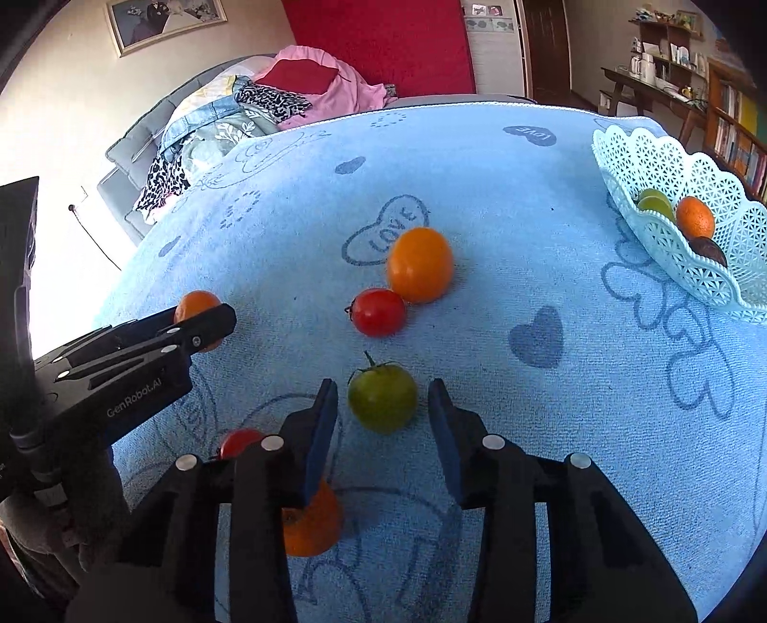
Q1. How much jaw opening does the red tomato near (377, 312) require? Use centimeters. A rough figure will do.
A1. Maybe 3 centimetres.

Q2. Which is further into the scene, the orange tomato near (419, 264) or the small orange fruit near (312, 531)?
A2. The orange tomato, I'd say.

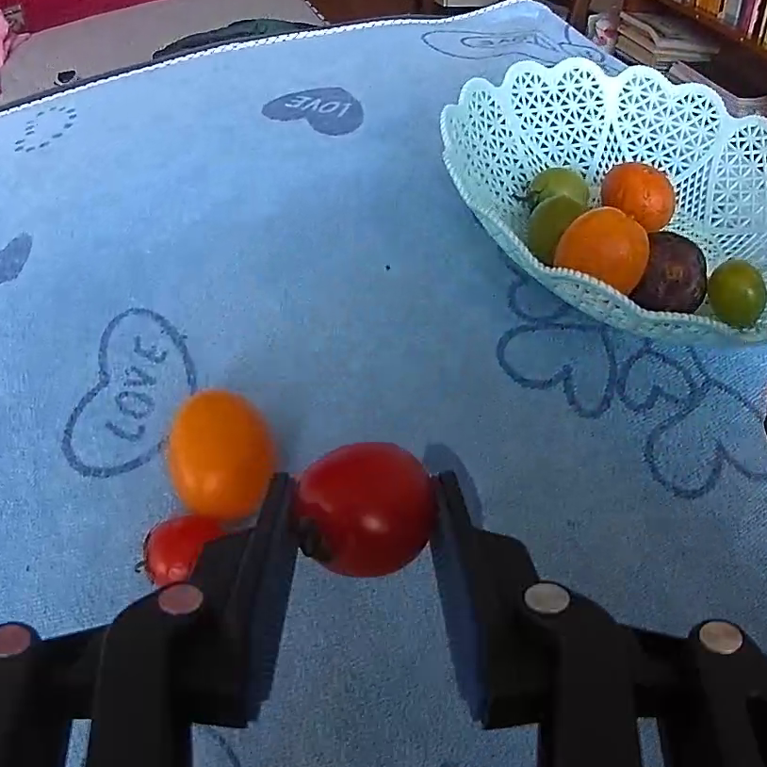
Q3. How much jaw opening does the orange fruit near (220, 451) require? Use centimeters. A rough figure will do.
A3. Maybe 4 centimetres.

Q4. Which is further into the scene, the dark fruit near (676, 277) or the orange fruit near (220, 451)?
A4. The dark fruit, I'd say.

